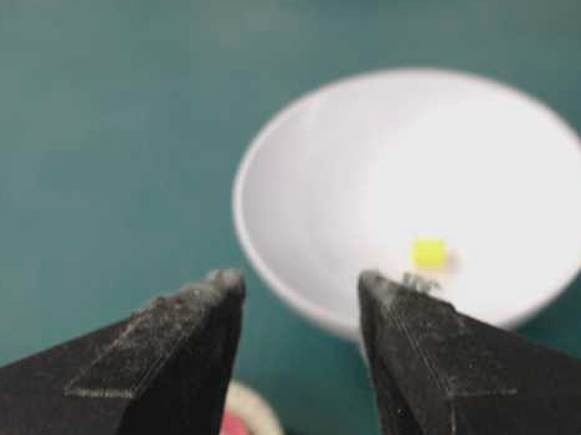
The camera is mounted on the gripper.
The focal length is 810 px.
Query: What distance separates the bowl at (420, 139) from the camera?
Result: 40.5 cm
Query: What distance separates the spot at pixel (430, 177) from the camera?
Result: 40.7 cm
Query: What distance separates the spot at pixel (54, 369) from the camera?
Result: 9.8 cm
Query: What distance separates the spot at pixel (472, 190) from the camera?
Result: 39.8 cm
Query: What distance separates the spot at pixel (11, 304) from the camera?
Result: 39.9 cm
